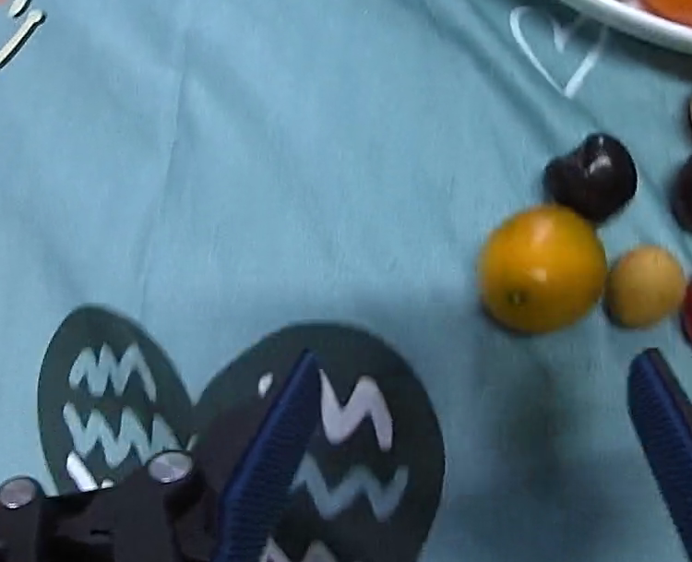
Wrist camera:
1. which one is more distant the spot at pixel 171,119 or the spot at pixel 691,166
Use a full sentence.
Of the spot at pixel 171,119 and the spot at pixel 691,166, the more remote from the camera is the spot at pixel 171,119.
2. What's the front-to-back distance from the spot at pixel 382,545 to the spot at pixel 148,133, relative to the camera? No need to be exact. Use a full sentence.
How much farther the spot at pixel 148,133 is than the spot at pixel 382,545 from the camera: 5cm.
3. Nearer to camera: the spot at pixel 369,174, or the spot at pixel 529,303? Use a full sentence.
The nearer to the camera, of the spot at pixel 369,174 and the spot at pixel 529,303, is the spot at pixel 529,303.
